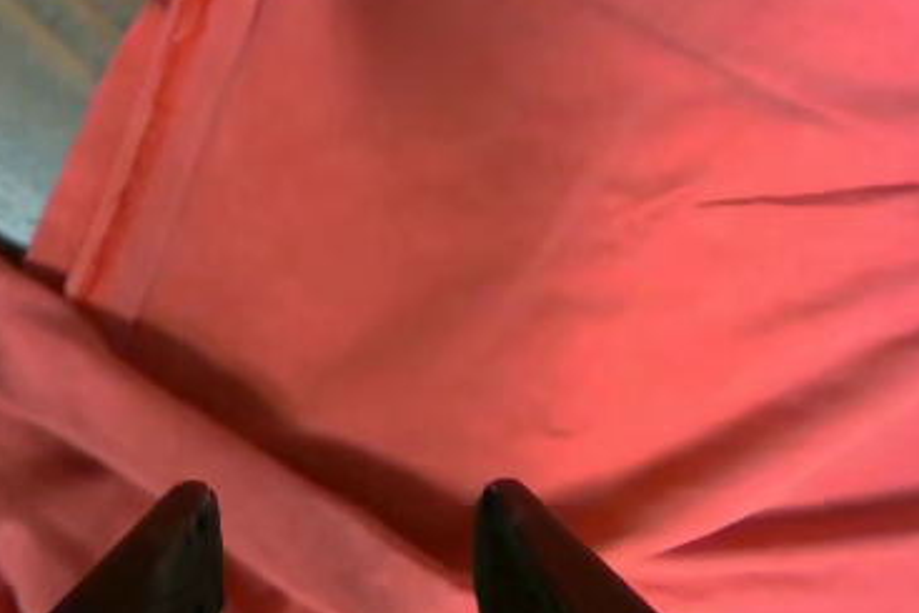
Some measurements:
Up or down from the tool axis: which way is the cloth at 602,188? down
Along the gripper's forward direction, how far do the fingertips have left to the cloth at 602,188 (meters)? roughly 0.160 meters
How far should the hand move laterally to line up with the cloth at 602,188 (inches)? right 3.1 inches
